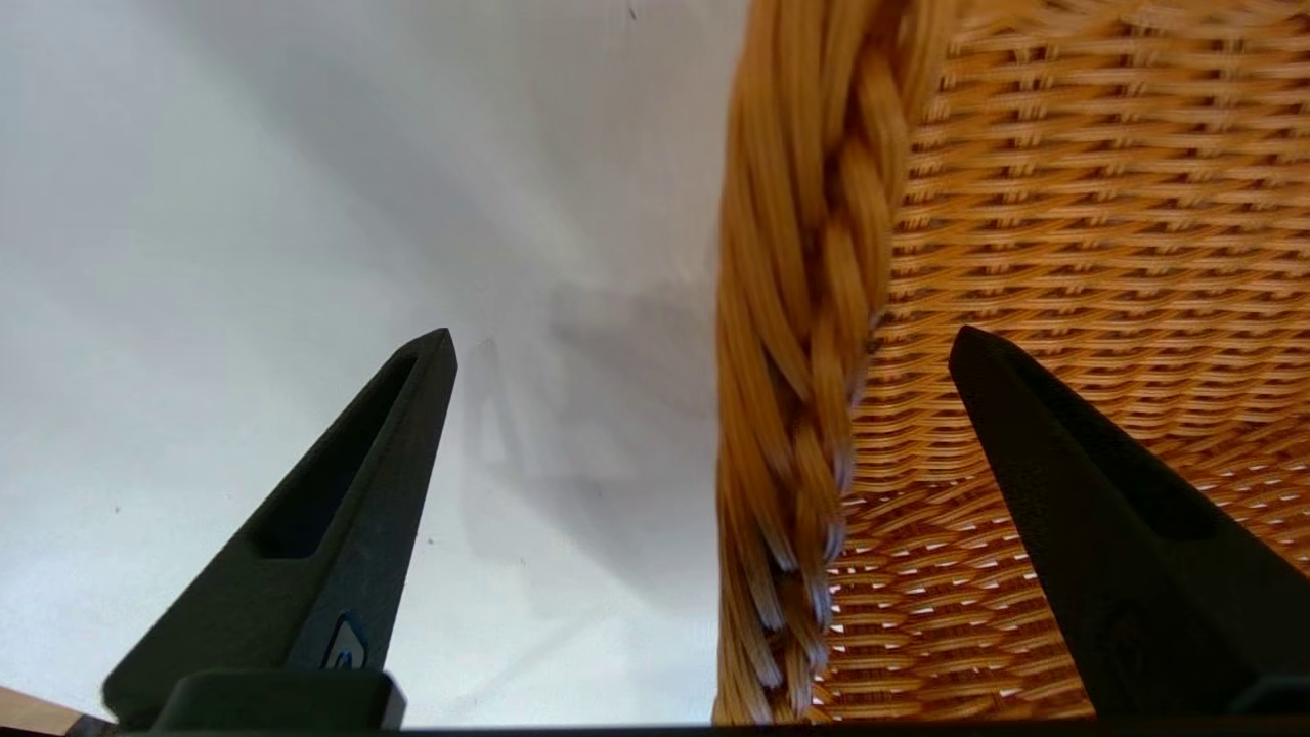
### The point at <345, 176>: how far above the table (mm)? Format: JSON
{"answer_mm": 0}

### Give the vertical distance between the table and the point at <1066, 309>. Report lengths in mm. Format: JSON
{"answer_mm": 16}

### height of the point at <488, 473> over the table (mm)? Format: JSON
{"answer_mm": 0}

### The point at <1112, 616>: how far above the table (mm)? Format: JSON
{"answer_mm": 99}

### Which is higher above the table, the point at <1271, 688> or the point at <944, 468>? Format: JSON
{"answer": "point at <1271, 688>"}

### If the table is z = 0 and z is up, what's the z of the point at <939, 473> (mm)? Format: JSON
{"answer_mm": 17}

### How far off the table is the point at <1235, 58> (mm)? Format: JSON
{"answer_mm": 17}

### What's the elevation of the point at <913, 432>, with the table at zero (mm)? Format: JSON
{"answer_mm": 15}

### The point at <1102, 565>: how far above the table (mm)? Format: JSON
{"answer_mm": 95}

